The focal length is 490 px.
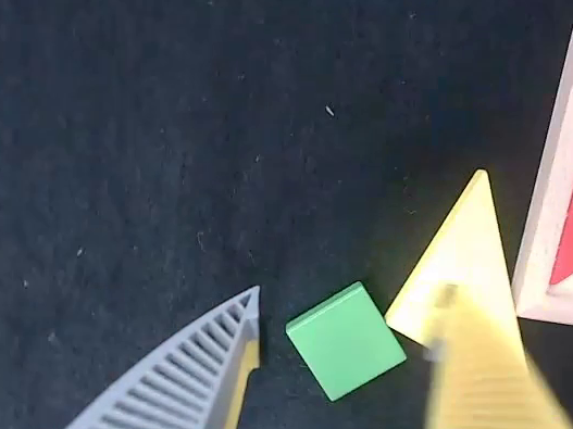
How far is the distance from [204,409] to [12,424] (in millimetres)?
173

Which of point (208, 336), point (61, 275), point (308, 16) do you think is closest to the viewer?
point (208, 336)

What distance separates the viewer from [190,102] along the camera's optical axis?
0.181 metres

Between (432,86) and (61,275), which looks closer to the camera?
(432,86)

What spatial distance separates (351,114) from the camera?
180mm

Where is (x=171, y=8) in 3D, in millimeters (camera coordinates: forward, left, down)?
(175, 40, -72)

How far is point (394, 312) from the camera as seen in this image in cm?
18.8

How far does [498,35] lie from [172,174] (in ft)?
0.413

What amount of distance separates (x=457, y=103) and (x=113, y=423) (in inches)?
5.93

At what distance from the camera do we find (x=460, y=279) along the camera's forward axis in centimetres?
18.5

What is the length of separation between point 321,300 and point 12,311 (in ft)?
0.411

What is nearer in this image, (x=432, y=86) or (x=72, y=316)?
(x=432, y=86)

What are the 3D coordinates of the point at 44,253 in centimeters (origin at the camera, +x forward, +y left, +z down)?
(19.5, 9.5, 1.5)

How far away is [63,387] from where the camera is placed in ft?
0.682

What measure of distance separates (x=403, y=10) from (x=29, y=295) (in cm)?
17.9

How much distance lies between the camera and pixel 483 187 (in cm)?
17.9

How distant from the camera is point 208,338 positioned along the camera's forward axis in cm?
10.6

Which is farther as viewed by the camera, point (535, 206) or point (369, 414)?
point (369, 414)

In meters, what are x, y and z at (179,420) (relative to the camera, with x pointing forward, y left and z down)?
(0.084, 0.018, 0.035)

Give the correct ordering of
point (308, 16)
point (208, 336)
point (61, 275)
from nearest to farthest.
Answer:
point (208, 336)
point (308, 16)
point (61, 275)

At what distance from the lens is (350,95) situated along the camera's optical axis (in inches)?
7.02

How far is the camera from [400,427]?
0.205 meters

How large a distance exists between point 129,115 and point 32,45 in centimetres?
4.2
